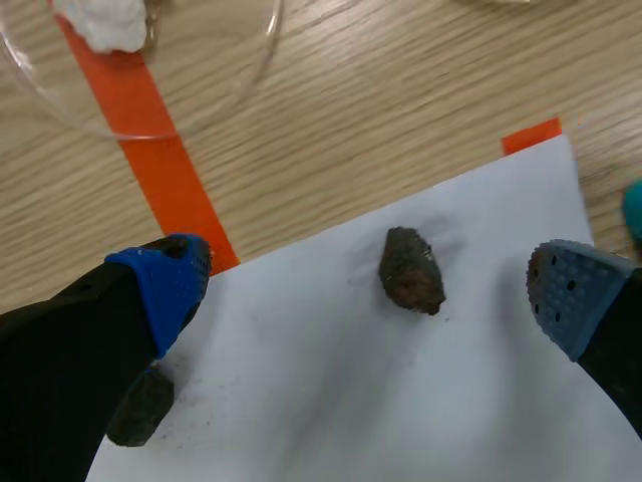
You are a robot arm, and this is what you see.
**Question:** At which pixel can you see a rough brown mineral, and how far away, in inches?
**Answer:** (411, 269), 4.7 inches

